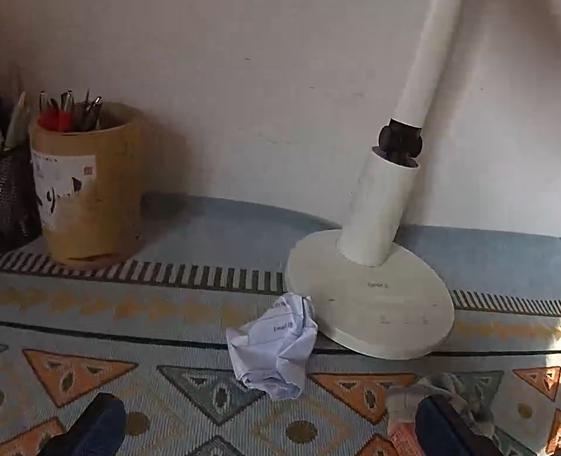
camera to pixel [179, 68] distance pls Answer: 300 millimetres
Tell me how far it is between pixel [292, 396] and pixel [434, 26]. Answer: 280 millimetres
What's the distance from my viewpoint to pixel [446, 94]? Answer: 323 millimetres
I need the actual distance from pixel [1, 282] to pixel [393, 449], not the on-screen one. Answer: 327 millimetres
